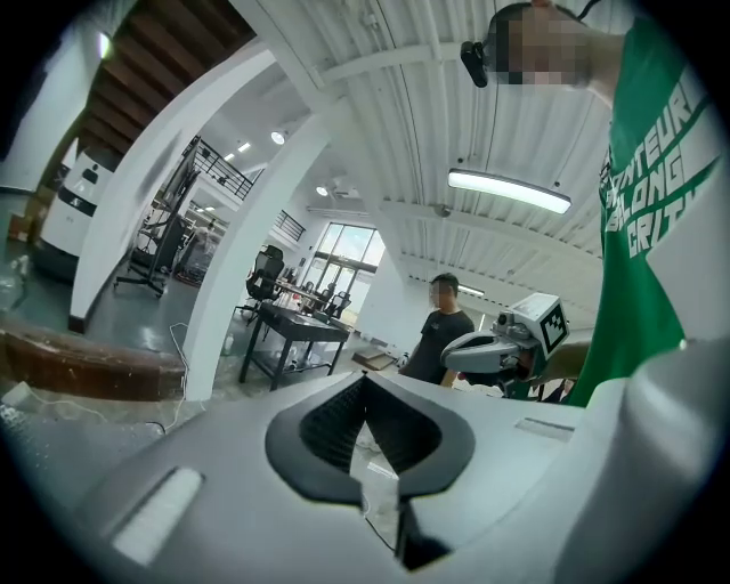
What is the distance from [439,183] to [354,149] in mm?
1081

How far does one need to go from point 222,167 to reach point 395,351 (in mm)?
8740

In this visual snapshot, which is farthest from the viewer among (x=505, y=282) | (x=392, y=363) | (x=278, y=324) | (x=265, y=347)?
(x=392, y=363)

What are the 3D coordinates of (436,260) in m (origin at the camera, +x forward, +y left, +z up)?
(3.840, -1.660, 0.655)

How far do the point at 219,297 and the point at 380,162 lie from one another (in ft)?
7.23

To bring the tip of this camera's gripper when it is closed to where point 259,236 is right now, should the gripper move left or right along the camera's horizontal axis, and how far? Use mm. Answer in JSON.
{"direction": "left", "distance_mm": 733}

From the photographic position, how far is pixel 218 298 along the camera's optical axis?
2.983 feet

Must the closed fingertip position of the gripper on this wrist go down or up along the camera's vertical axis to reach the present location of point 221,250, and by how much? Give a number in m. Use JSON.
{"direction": "up", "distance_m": 0.310}

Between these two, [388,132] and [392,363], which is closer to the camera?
[388,132]

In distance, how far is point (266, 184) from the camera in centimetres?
97.6

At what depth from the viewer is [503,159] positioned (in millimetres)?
1130

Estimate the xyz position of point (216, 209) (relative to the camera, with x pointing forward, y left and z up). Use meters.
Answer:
(5.179, 5.841, 3.117)

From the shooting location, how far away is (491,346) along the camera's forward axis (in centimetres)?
19.9

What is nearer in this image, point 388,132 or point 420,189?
point 388,132

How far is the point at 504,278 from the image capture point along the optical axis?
3172 mm

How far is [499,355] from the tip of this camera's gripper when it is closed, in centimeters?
18.1

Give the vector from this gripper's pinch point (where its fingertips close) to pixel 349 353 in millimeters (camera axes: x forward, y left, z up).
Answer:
(3717, 366, -1433)

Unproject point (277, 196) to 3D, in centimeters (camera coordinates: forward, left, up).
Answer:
(107.0, 62.1, 65.5)

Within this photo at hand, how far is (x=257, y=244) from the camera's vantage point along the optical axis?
3.470 ft

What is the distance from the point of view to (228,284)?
0.95 m

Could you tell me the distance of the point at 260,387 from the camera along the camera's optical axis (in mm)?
1447

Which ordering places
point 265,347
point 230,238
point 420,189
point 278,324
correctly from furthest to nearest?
point 420,189
point 265,347
point 278,324
point 230,238

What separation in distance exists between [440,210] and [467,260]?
1.94 meters

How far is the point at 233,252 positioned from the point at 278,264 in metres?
1.64

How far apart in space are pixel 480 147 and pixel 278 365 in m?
2.60

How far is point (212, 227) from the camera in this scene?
2.65 m
